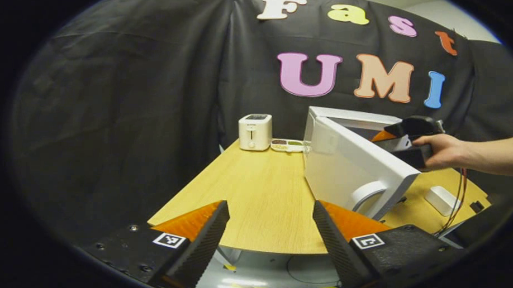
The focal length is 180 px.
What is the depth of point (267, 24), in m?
0.714
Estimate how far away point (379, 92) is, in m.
0.768
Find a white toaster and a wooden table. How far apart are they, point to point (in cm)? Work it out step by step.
White toaster: at (255, 132), depth ≈ 69.7 cm
Wooden table: at (261, 197), depth ≈ 43.3 cm
Offset across the image ≈ 20.3 cm
Depth offset = 69.7 − 43.3 = 26.4 cm
Distance = √(offset across the image² + depth offset²) = √(20.3² + 26.4²) = 33.3 cm
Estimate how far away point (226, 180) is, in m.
0.509
